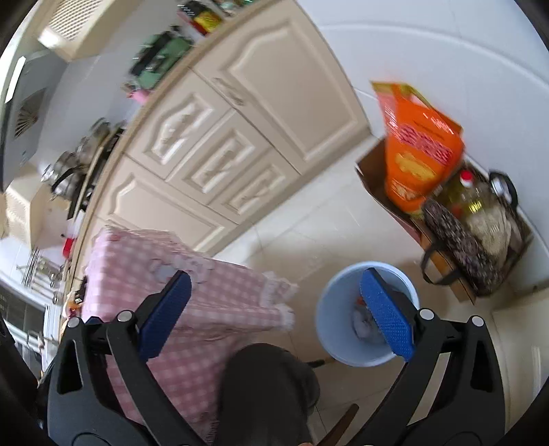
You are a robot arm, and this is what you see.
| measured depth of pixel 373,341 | 51.5 centimeters |
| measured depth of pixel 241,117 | 69.9 centimeters |
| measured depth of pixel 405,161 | 50.4 centimeters |
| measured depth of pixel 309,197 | 100.4 centimeters |
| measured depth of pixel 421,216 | 57.5 centimeters |
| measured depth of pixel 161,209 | 86.5 centimeters |
